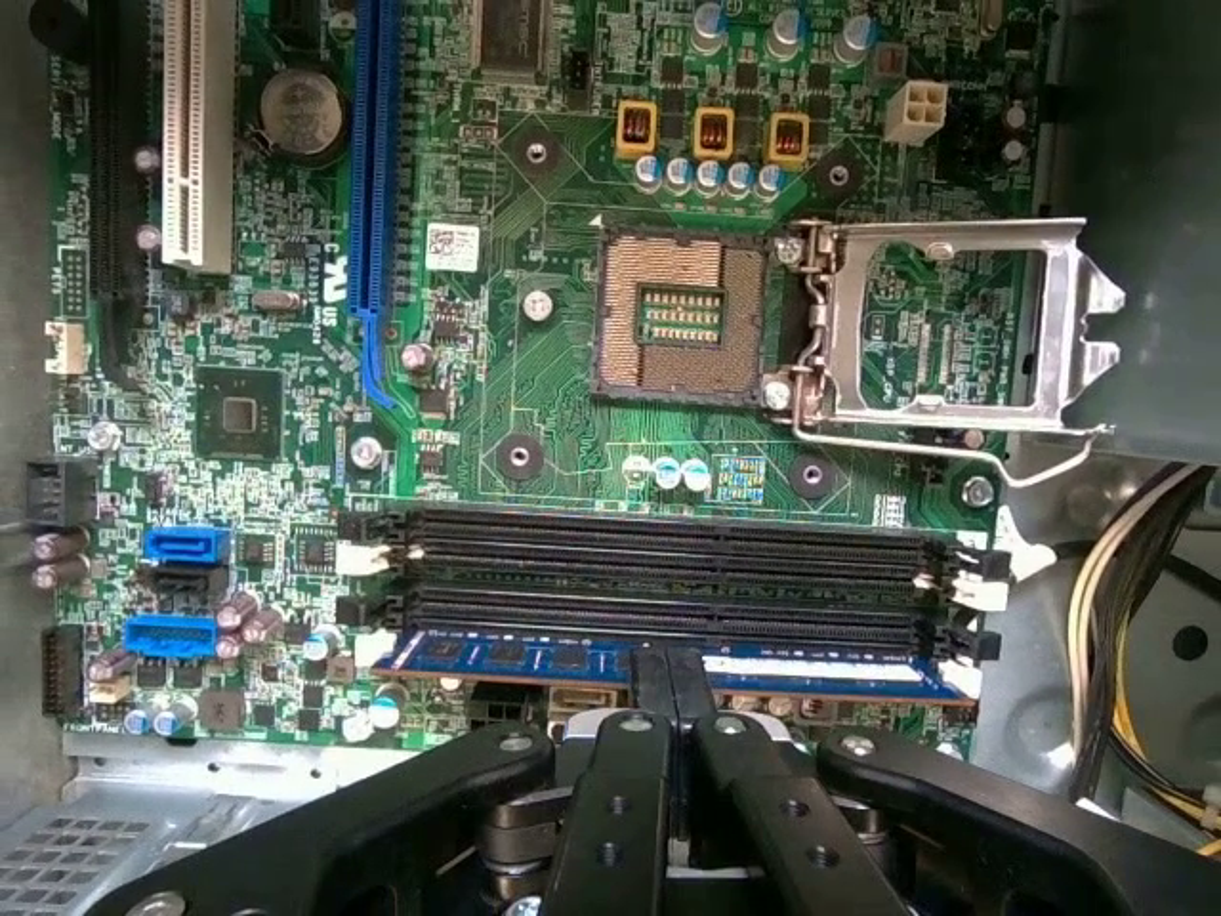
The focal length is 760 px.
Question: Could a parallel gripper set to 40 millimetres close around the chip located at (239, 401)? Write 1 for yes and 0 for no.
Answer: 1

